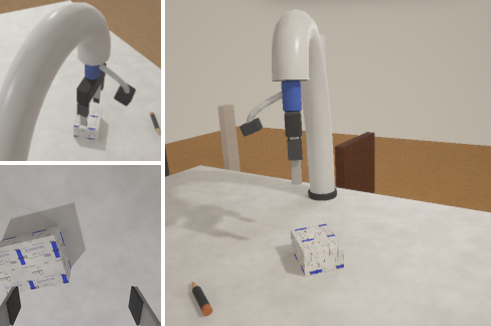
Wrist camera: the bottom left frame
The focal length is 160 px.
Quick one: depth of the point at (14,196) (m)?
around 0.255 m
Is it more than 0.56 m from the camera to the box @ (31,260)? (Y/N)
N
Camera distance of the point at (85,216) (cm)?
around 26.5 cm
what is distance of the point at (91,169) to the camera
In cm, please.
around 24.0 cm
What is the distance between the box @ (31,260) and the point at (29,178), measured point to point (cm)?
around 12.8 cm
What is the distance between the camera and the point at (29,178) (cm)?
around 24.5 cm
